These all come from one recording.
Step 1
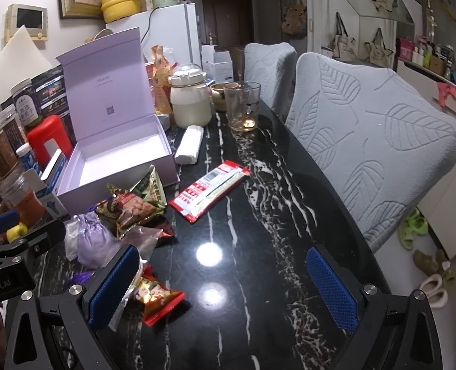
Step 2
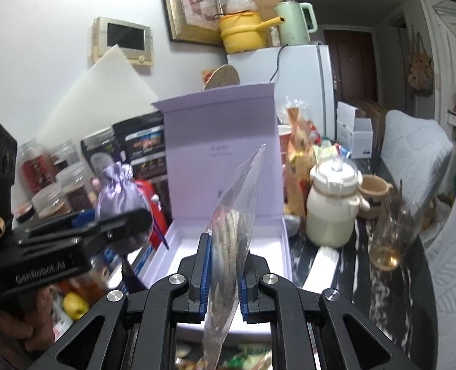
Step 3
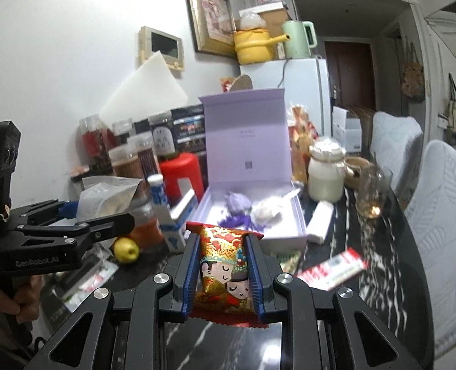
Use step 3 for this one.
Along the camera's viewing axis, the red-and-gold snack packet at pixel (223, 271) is 0.097 m out.
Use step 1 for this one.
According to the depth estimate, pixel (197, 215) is 0.287 m from the camera.
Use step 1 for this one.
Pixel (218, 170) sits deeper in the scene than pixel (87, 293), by 0.293 m.
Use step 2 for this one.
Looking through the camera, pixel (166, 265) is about 0.349 m away.
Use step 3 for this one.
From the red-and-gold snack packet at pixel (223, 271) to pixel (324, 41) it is 4.170 m.
